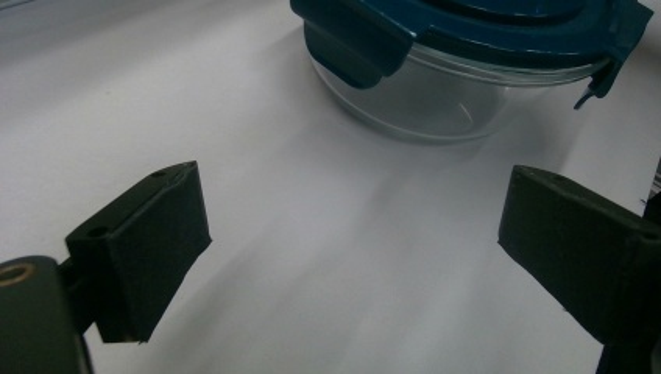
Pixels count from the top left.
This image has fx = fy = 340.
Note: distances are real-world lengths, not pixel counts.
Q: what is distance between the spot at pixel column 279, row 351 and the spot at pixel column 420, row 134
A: approx 12.1cm
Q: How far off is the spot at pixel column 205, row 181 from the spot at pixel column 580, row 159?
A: ~19.9cm
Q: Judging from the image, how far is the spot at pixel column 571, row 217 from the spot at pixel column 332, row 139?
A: Close to 11.0cm.
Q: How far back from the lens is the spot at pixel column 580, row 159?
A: That's 18.8cm.
